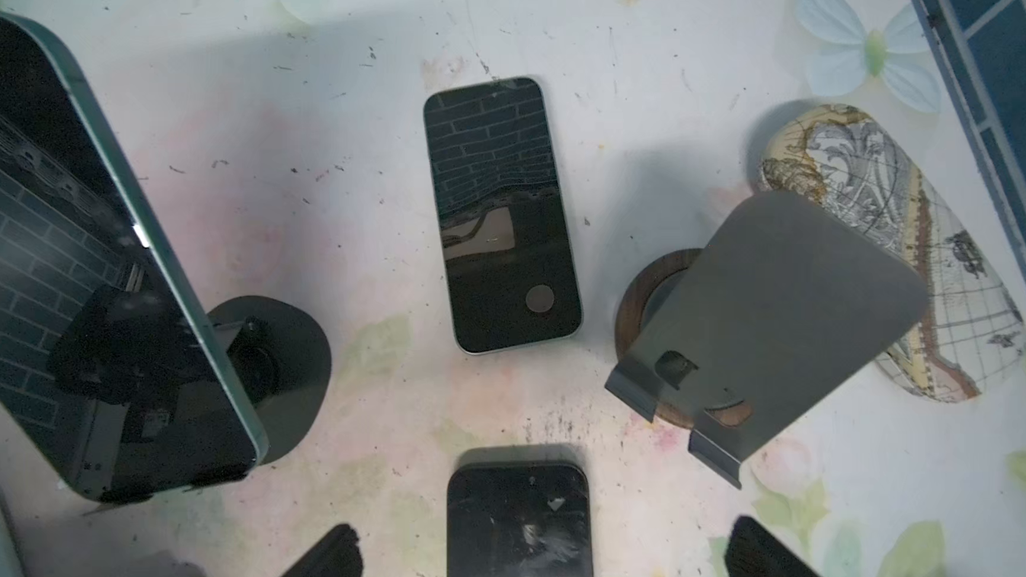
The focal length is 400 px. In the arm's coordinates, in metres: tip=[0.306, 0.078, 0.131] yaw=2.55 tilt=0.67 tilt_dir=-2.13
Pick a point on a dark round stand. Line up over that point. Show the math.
Dark round stand: pixel (281, 361)
Going straight down, the gripper lands at: (538, 465)
Error right in the picture ≈ -0.141 m
Error up in the picture ≈ 0.051 m
Picture right, in the arm's axes = (cos(yaw), sin(yaw)) = (cos(2.55), sin(2.55)) = (-0.830, 0.558)
Picture up, in the arm's axes = (-sin(yaw), cos(yaw)) = (-0.558, -0.830)
Move = error right · picture right + error up · picture up = -0.141 · (-0.830, 0.558) + 0.051 · (-0.558, -0.830) = (0.089, -0.121) m
Target = tip + move = (0.306, 0.078) + (0.089, -0.121) = (0.395, -0.043) m
Length of the move = √(0.089² + (-0.121)²) = 0.150 m
Already lined up (within 0.02 m)? 0.150 ≥ 0.02, so no
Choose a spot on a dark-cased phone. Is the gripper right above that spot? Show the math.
Dark-cased phone: pixel (506, 247)
Going straight down, the gripper lands at: (538, 465)
Error right in the picture ≈ -0.018 m
Error up in the picture ≈ 0.109 m
Picture right, in the arm's axes = (cos(yaw), sin(yaw)) = (cos(2.55), sin(2.55)) = (-0.830, 0.558)
Picture up, in the arm's axes = (-sin(yaw), cos(yaw)) = (-0.558, -0.830)
Move = error right · picture right + error up · picture up = -0.018 · (-0.830, 0.558) + 0.109 · (-0.558, -0.830) = (-0.046, -0.101) m
Target = tip + move = (0.306, 0.078) + (-0.046, -0.101) = (0.260, -0.023) m
Length of the move = √((-0.046)² + (-0.101)²) = 0.111 m
Lined up (within 0.02 m)? 0.111 ≥ 0.02, so no
